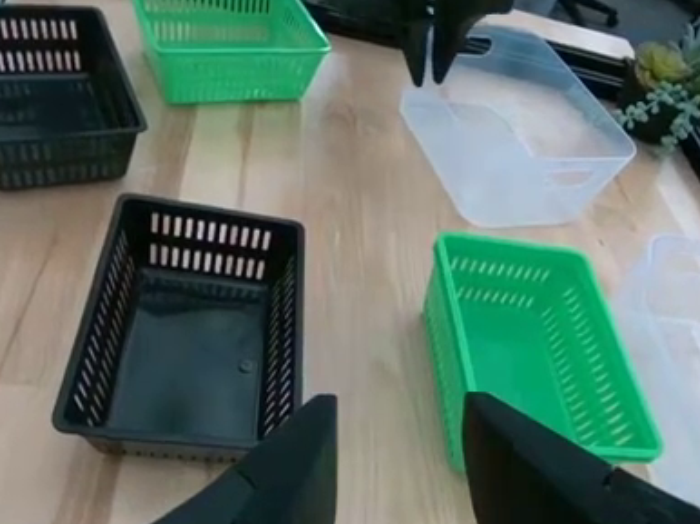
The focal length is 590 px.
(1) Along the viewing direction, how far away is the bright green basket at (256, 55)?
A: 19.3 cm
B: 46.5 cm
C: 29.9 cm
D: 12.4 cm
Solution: B
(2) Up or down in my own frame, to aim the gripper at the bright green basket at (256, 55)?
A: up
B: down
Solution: A
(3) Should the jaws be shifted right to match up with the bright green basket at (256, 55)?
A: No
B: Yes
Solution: A
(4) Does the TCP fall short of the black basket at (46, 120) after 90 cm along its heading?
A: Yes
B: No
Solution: B
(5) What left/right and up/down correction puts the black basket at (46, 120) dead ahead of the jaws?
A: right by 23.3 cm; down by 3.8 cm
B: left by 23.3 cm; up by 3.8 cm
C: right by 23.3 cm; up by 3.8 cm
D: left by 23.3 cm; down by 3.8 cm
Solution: B
